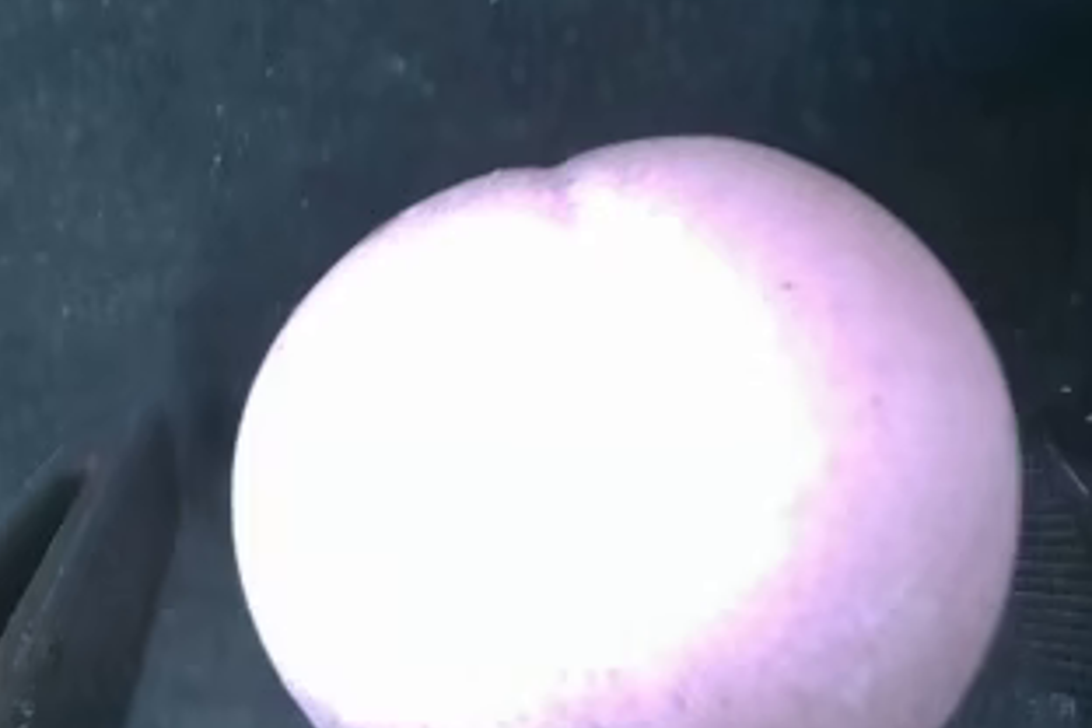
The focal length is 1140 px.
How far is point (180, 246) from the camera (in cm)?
11.7
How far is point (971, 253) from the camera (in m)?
0.112
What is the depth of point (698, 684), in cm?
8.1
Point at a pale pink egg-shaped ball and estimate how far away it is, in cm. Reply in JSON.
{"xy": [624, 470], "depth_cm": 7.9}
